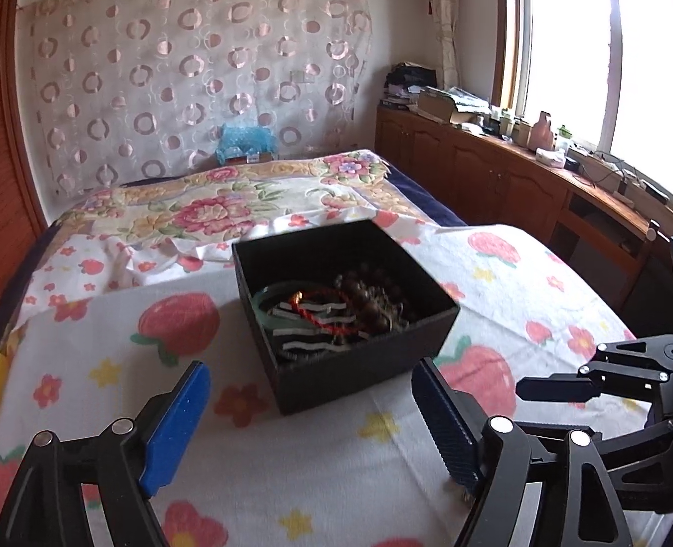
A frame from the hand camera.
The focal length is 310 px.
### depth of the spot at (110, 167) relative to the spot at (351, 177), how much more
0.7 ft.

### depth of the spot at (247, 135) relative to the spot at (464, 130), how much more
1.2 ft.

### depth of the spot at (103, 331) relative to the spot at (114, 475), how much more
0.6 ft.

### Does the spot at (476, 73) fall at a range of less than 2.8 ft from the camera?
No.

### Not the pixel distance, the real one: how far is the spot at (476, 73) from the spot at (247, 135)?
5.2 ft.

